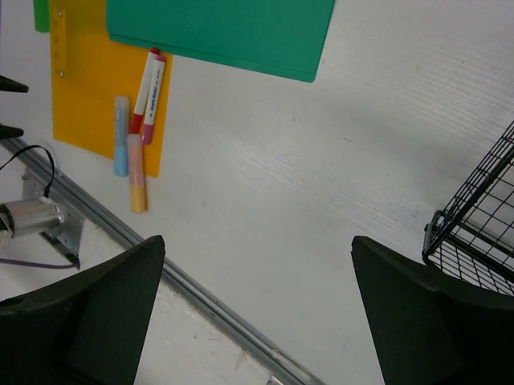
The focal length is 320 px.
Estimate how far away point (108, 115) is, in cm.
48.1
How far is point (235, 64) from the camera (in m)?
0.362
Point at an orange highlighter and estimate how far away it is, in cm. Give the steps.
Position in the image: (134, 143)
Edge pixels: (134, 134), (138, 212)
Apparent size = √((138 - 134)² + (212 - 134)²) = 78 px
Real size ≈ 11.5 cm
Distance from the camera = focal length × real size / apparent size = 320 × 11.5 / 78 = 47.2 cm
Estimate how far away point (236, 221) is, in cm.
40.3
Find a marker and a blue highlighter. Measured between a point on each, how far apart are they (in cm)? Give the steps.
Marker: at (159, 62), depth ≈ 40.6 cm
Blue highlighter: at (122, 103), depth ≈ 44.6 cm
Gap across the image ≈ 7.8 cm
Depth gap = 44.6 - 40.6 = 4.0 cm
Straight-line distance = √(gap across the image² + depth gap²) = √(7.8² + 4.0²) = 8.8 cm
